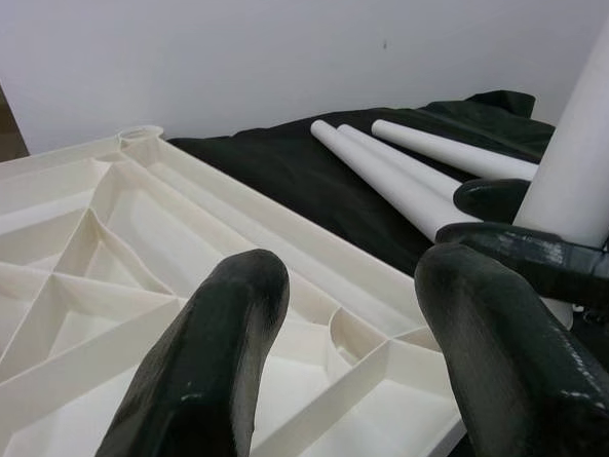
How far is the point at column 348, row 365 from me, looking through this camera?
0.219m
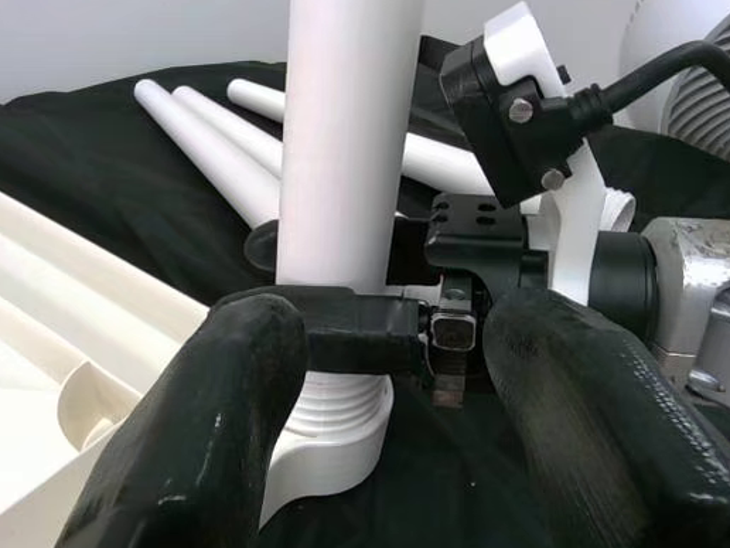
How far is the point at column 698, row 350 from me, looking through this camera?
0.159m
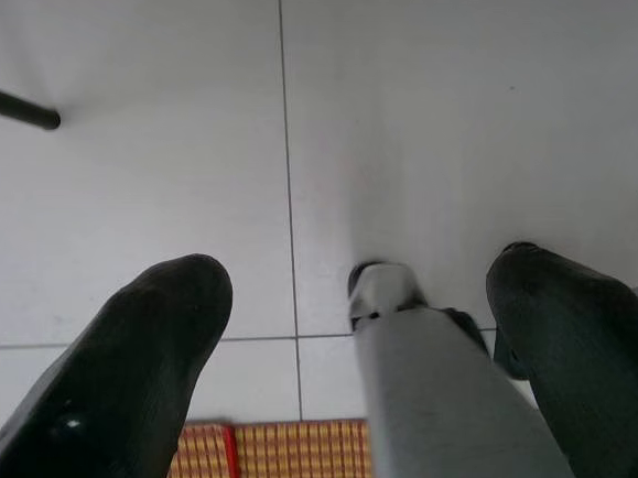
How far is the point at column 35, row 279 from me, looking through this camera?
0.647m
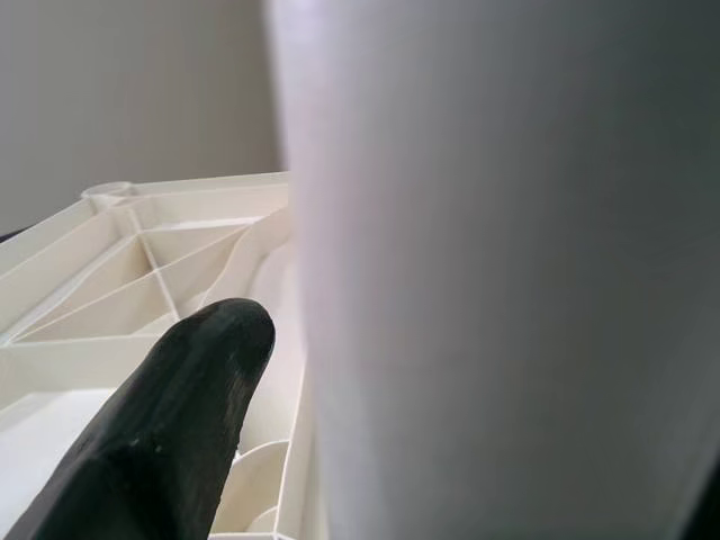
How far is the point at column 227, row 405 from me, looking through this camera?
0.072m
